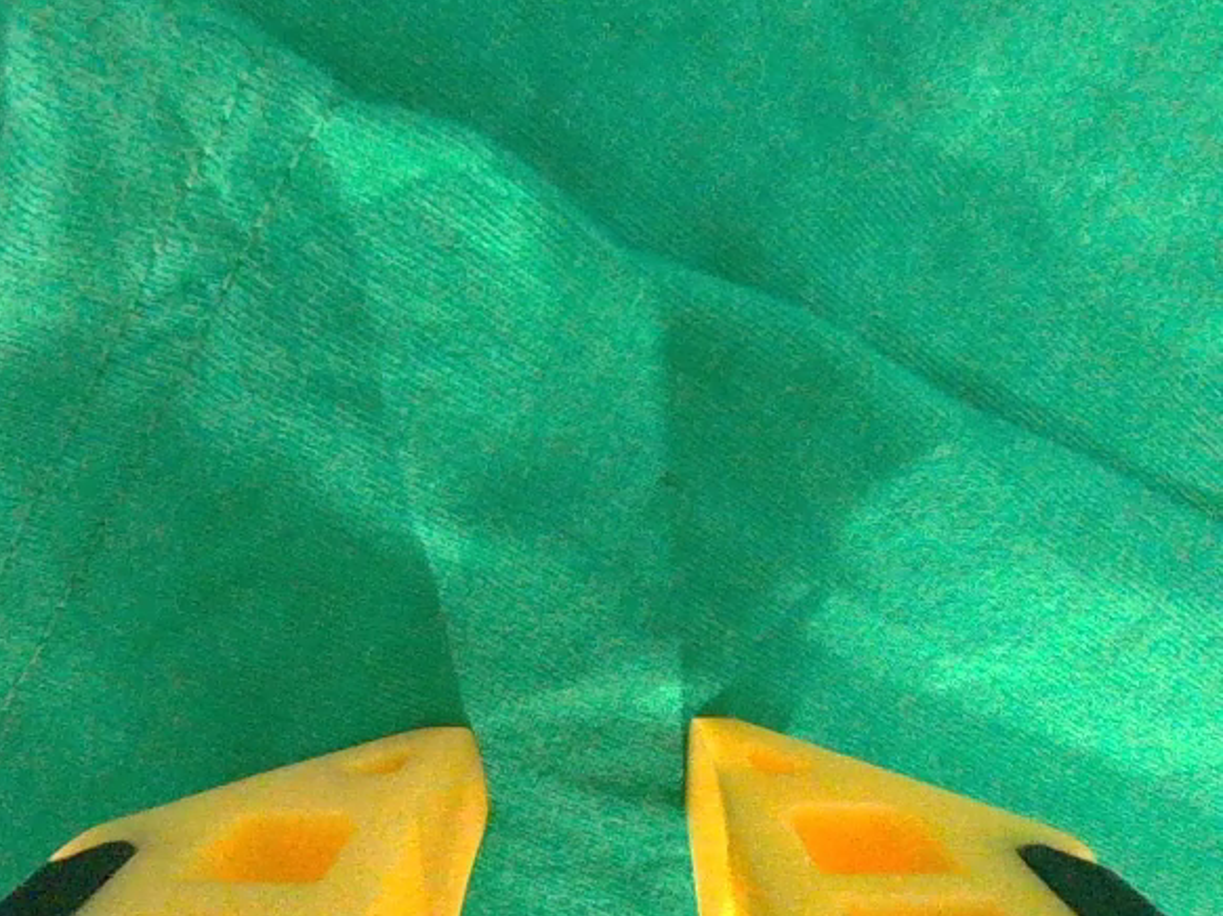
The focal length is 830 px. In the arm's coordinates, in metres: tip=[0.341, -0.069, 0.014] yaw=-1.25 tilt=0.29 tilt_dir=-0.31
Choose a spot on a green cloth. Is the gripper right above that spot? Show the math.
Green cloth: pixel (566, 354)
Where the gripper would land: (572, 765)
Error right in the image ≈ -0.001 m
Error up in the image ≈ 0.047 m
Image right, in the arm's axes = (cos(yaw), sin(yaw)) = (cos(-1.25), sin(-1.25)) = (0.315, -0.949)
Image up, in the arm's axes = (-sin(yaw), cos(yaw)) = (0.949, 0.315)
Move = error right × image right + error up × image up = -0.001 × (0.315, -0.949) + 0.047 × (0.949, 0.315) = (0.044, 0.016) m
New position = tip + move = (0.341, -0.069) + (0.044, 0.016) = (0.385, -0.053) m
Distance to move = √(0.044² + 0.016²) = 0.047 m
Lined up (within 0.02 m)? 0.047 ≥ 0.02, so no
